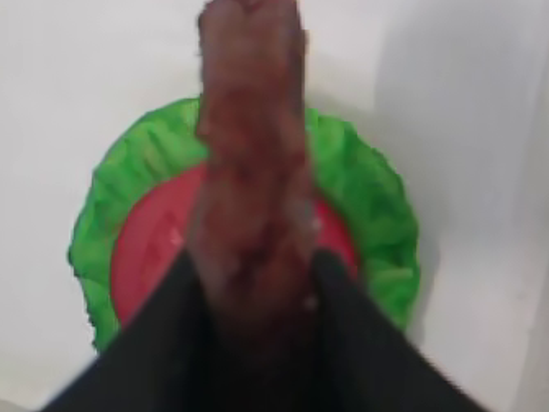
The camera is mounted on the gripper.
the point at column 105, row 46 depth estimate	0.286 metres
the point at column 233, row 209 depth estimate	0.096 metres
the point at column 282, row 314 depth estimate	0.097 metres
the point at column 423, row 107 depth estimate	0.267 metres
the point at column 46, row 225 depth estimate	0.307 metres
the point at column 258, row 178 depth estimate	0.097 metres
